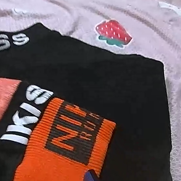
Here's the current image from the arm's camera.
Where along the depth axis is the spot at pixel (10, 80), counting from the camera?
About 0.163 m.
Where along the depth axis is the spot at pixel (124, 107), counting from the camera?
That's 0.165 m.
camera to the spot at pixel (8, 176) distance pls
The camera is 0.105 m from the spot at pixel (8, 176).
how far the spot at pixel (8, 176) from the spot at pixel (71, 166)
Straight line: 0.039 m.
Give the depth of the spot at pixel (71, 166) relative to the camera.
Around 0.120 m.
